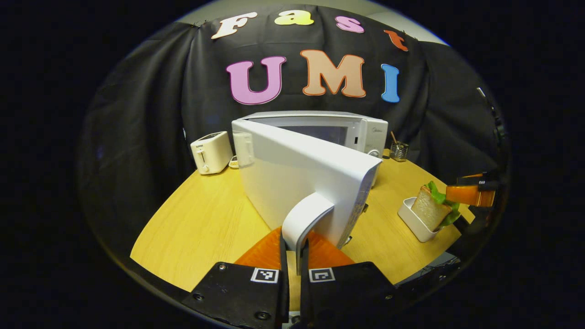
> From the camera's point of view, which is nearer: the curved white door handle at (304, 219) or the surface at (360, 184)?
The surface at (360, 184).
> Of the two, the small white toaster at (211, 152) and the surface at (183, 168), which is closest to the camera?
The small white toaster at (211, 152).
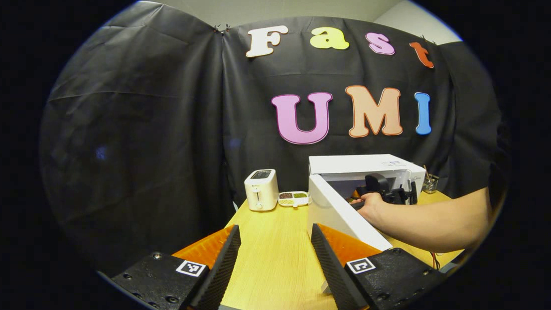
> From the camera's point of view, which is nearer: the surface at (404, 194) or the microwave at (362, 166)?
The surface at (404, 194).
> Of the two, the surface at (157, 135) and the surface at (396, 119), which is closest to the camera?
The surface at (157, 135).
